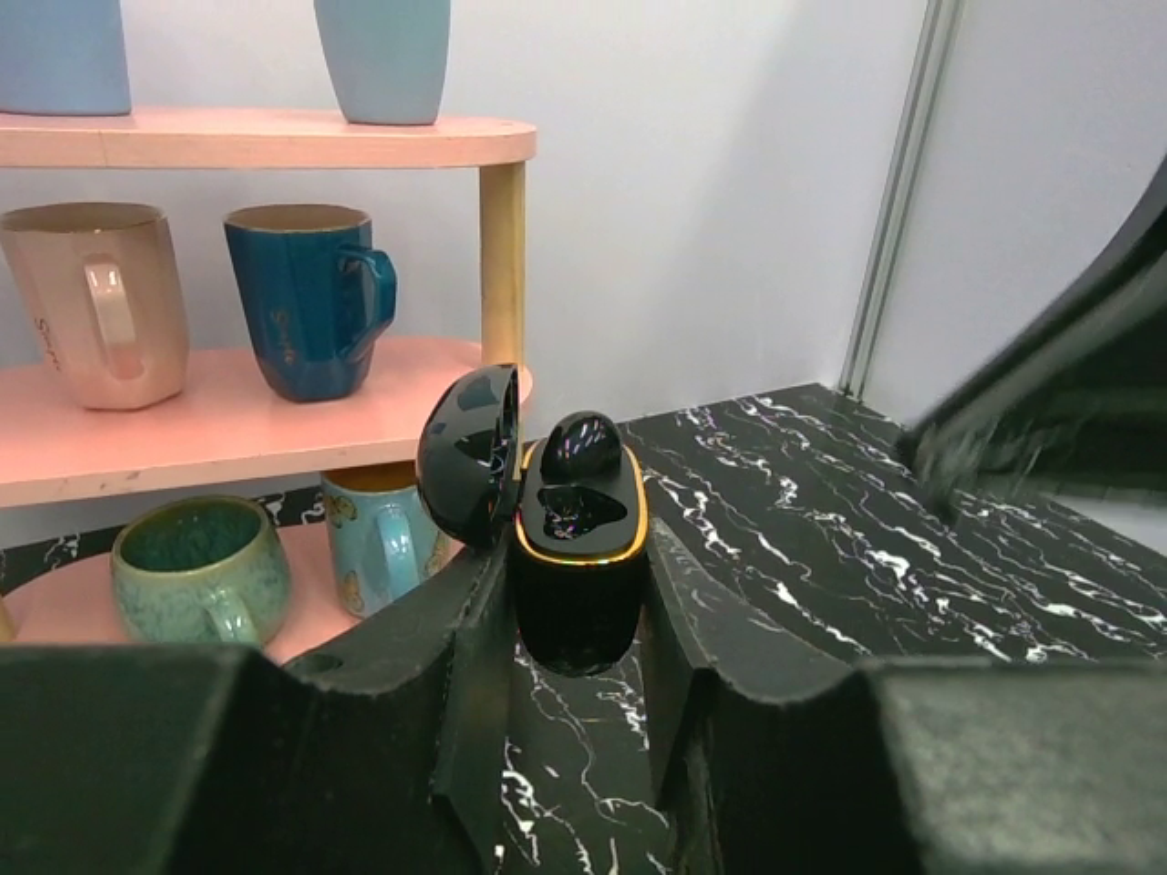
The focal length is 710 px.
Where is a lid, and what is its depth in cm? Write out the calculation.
Pixel: (467, 447)
Edges: (418, 456), (516, 456)
Apparent span = 516 - 418 = 98 px
True span ≈ 1.6 cm
Distance from the camera = focal length · true span / apparent span = 710 · 1.6 / 98 = 11.6 cm
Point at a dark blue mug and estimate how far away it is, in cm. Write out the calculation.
Pixel: (318, 290)
Edges: (299, 205), (343, 395)
Apparent span = √((343 - 299)² + (395 - 205)²) = 195 px
True span ≈ 12.0 cm
Distance from the camera = focal length · true span / apparent span = 710 · 12.0 / 195 = 43.7 cm
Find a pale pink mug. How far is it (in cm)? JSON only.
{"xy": [95, 272], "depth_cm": 35.4}
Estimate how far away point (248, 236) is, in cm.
39.2
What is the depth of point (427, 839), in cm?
6.8
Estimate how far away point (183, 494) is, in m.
0.674
